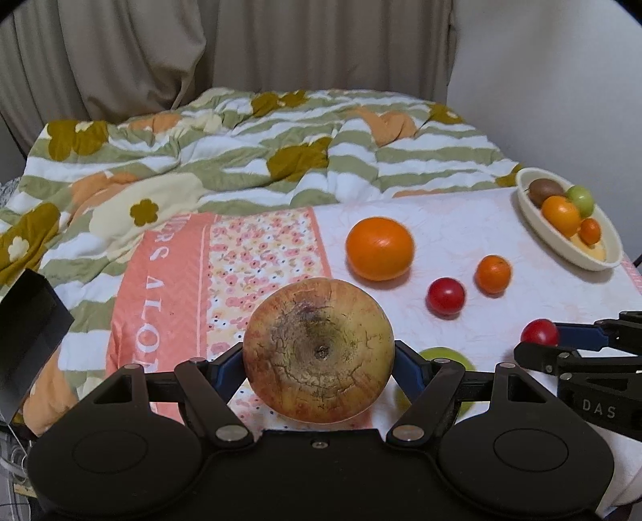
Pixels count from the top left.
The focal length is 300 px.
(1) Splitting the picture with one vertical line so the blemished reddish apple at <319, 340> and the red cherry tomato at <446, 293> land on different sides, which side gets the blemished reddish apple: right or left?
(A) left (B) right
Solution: A
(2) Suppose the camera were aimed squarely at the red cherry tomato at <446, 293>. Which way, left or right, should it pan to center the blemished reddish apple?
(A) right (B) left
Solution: B
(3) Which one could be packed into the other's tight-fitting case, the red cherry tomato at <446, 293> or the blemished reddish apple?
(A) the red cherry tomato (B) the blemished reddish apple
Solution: A
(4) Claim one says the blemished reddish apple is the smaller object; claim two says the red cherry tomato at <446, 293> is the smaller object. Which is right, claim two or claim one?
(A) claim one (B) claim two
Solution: B
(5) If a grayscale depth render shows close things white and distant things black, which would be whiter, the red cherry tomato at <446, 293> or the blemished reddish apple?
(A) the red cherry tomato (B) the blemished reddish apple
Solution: B
